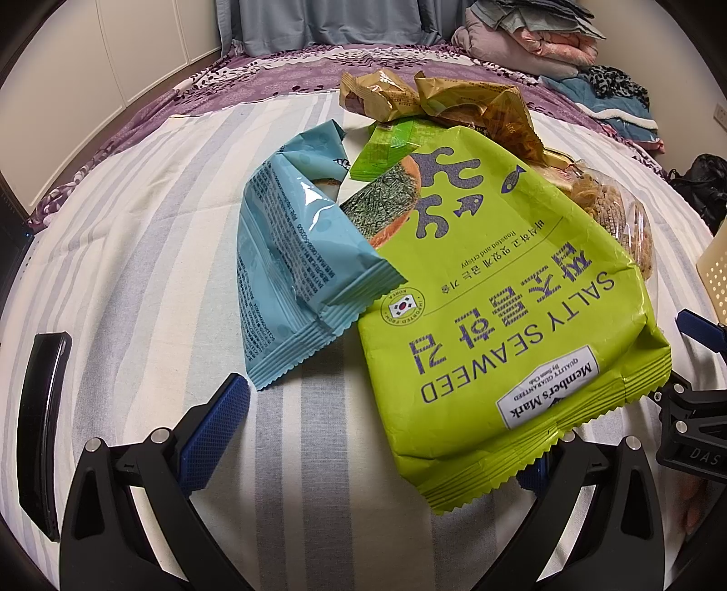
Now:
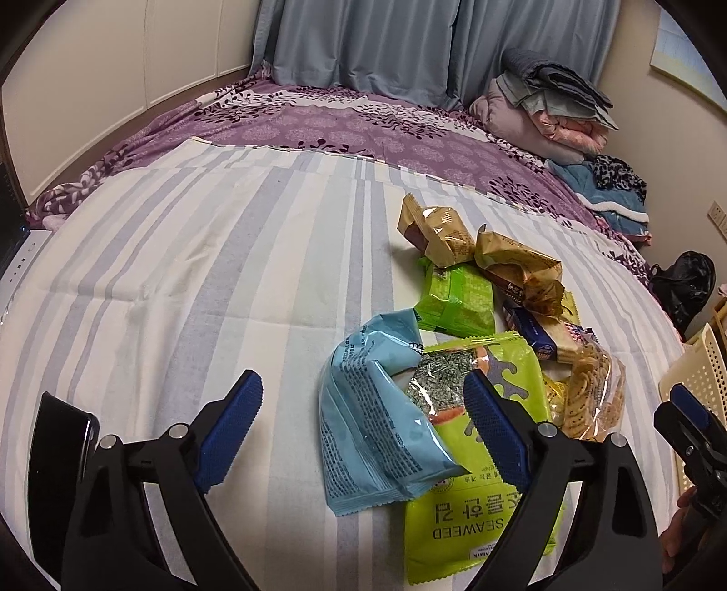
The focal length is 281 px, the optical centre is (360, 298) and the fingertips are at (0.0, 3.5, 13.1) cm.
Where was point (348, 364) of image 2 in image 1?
[256, 173]
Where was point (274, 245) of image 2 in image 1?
[228, 154]
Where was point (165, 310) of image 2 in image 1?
[124, 223]
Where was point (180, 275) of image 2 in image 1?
[141, 196]
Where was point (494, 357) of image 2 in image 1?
[421, 154]
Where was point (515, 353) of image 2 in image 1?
[447, 138]
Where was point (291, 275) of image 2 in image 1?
[239, 169]
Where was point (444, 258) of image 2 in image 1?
[383, 109]
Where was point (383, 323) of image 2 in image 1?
[304, 143]
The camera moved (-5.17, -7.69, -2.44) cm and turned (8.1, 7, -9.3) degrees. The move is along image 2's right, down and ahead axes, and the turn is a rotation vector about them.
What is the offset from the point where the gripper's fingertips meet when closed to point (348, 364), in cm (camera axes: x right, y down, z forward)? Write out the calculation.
In image 1: (256, 173)
Lens distortion: too large to triangulate
Estimated depth ≈ 13.5 cm
Right of the camera = (x - centre x) × depth / focal length = (348 - 360) × 13.5 / 281 = -0.6 cm
Down from the camera = (y - centre y) × depth / focal length = (364 - 298) × 13.5 / 281 = 3.2 cm
Offset = (right, down, depth) - fingertips = (-0.6, 3.2, 13.5) - (0.0, 3.5, 13.1) = (-0.6, -0.3, 0.4) cm
Between the fingers? yes
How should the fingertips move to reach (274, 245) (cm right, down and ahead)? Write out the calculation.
In image 1: (228, 154)
Lens distortion: too large to triangulate
Estimated depth ≈ 24.8 cm
Right of the camera ≈ -8.0 cm
Down from the camera ≈ -4.8 cm
Offset = (right, down, depth) - fingertips = (-8.0, -4.8, 24.8) - (0.0, 3.5, 13.1) = (-8.0, -8.3, 11.7) cm
Between the fingers? no
